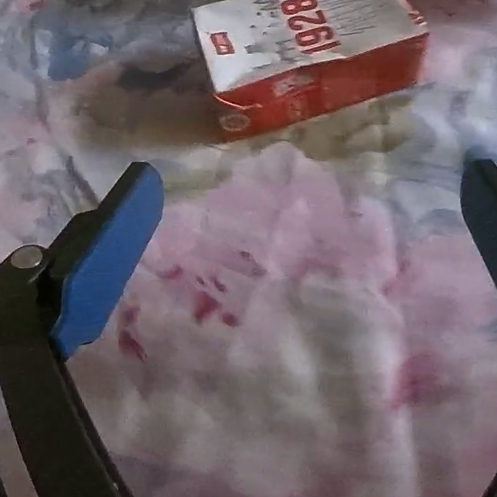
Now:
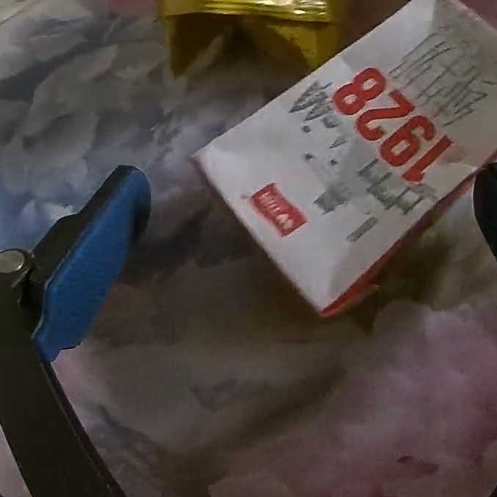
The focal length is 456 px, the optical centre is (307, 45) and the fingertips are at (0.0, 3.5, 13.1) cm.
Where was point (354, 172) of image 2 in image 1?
[274, 41]
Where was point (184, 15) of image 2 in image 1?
out of view
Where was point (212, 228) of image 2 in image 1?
[190, 75]
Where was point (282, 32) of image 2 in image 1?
out of view
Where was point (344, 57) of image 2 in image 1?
out of view
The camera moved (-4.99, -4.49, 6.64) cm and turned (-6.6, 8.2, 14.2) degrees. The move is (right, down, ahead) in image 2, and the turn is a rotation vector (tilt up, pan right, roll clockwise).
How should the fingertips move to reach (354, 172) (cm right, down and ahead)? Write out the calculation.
Same point in image 1: (274, 41)
Lens distortion: small
Corrected for the turn = (274, 41) rotated by (6.6, -8.2, -14.2) degrees = (201, 5)
Disparity in y = 5 − 172 = -167 px
Pixels from centre = 5 − 45 = -40 px
Depth = (focal length × move down − pixels from centre × move ahead) ÷ disparity = (456 × (-4.49) − (-40) × 6.64) ÷ (-167) = (-2047.44 − (-265.6)) ÷ (-167) = -1781.84 ÷ (-167) = 10.7 cm
Right of the camera = (x − centre x) × depth ÷ focal length = (354 − 307) × 10.7 ÷ 456 = 1.1 cm
Down from the camera = (y − centre y) × depth ÷ focal length = (172 − 45) × 10.7 ÷ 456 = 3.0 cm
Offset = (right, down, depth) − fingertips = (1.1, 3.0, 10.7) − (0.0, 3.5, 13.1) = (1.1, -0.5, -2.4) cm
Would the fingertips close on that exact spot? maybe
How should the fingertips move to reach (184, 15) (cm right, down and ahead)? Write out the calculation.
Same point in image 1: out of view, so can't triangulate
Estimated depth ≈ 12.9 cm
Right of the camera = (x − centre x) × depth ÷ focal length = (184 − 307) × 12.9 ÷ 456 = -3.5 cm
Down from the camera = (y − centre y) × depth ÷ focal length = (15 − 45) × 12.9 ÷ 456 = -0.8 cm
Offset = (right, down, depth) − fingertips = (-3.5, -0.8, 12.9) − (0.0, 3.5, 13.1) = (-3.5, -4.3, -0.2) cm
Would the fingertips close on that exact spot? no
